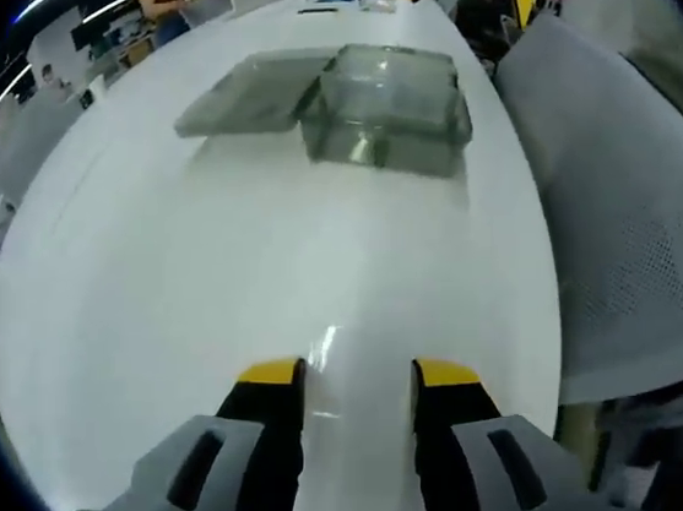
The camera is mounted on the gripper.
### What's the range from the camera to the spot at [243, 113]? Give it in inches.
7.5in

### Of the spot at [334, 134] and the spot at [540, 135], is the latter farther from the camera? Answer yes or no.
yes

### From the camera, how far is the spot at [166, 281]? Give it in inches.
6.0in

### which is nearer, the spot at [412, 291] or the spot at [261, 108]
the spot at [412, 291]

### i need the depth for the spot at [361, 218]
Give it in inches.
6.5in

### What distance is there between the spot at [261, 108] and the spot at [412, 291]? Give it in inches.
7.3in

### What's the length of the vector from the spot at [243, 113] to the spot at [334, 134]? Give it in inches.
3.7in

